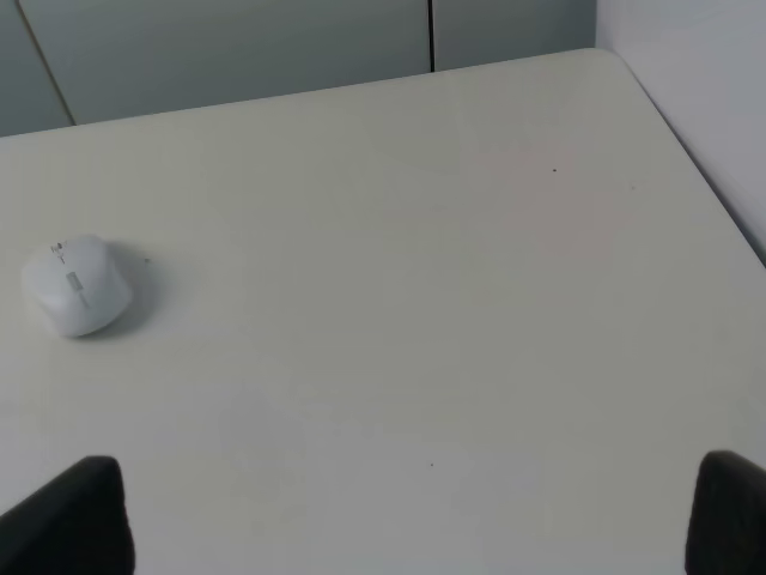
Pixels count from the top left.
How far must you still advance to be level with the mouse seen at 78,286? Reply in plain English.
The along-axis distance from the fingertips to the mouse seen at 78,286 works out to 34.1 cm.

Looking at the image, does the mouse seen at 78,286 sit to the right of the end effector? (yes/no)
no

